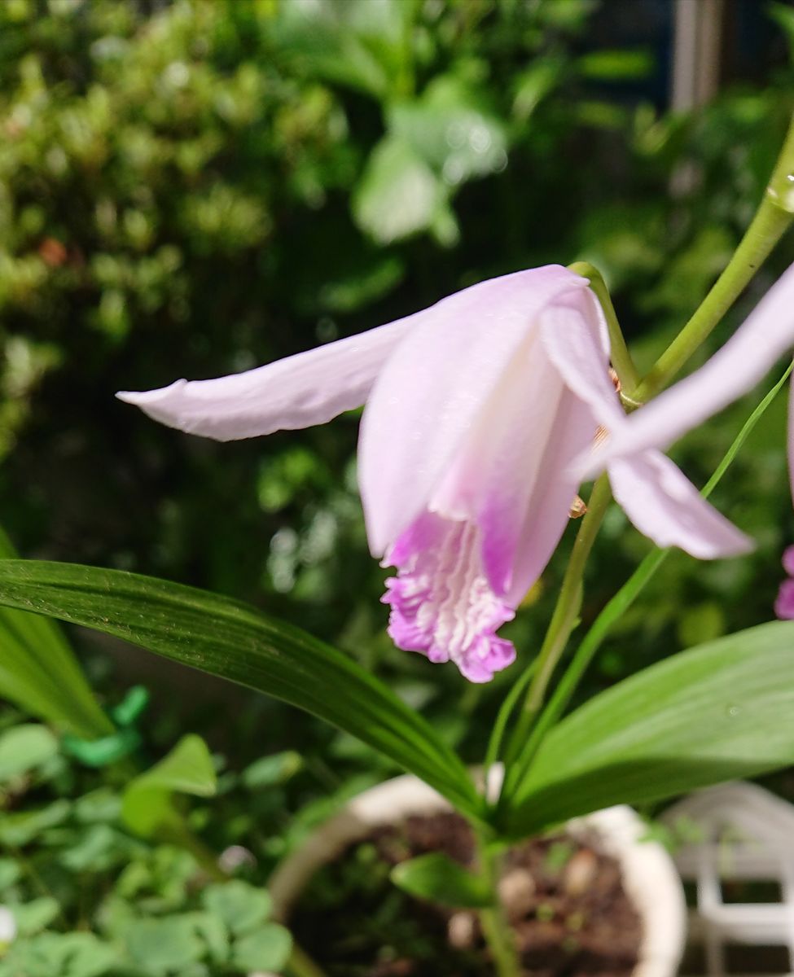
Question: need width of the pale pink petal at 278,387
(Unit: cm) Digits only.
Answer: 0.7

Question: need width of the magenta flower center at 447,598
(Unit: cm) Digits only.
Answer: 1.2

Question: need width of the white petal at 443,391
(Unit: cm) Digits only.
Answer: 1.1

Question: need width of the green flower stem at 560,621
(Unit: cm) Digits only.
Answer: 0.3

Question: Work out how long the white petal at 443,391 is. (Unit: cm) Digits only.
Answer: 3.2

